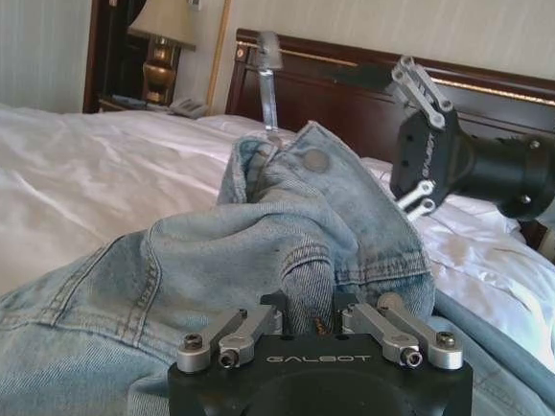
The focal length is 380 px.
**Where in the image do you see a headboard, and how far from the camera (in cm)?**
517,91, 162 centimetres

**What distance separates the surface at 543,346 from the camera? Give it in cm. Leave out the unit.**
69

